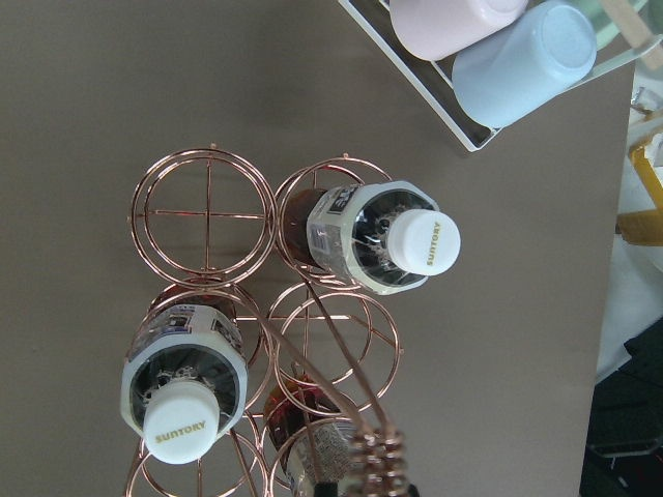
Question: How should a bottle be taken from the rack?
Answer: Grip it gently near the cap and draw it out along its tilt so it doesn't catch on the wire rings.

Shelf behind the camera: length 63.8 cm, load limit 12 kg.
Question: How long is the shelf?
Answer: 63.8 cm

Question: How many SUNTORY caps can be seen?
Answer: Two caps

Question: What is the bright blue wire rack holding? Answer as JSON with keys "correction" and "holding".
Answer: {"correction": "The wire rack is copper-coloured, not bright blue.", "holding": "bottles"}

Question: Would you say the surface at column 615, row 271 or the surface at column 264, row 276 is farther from the camera?
Answer: the surface at column 615, row 271

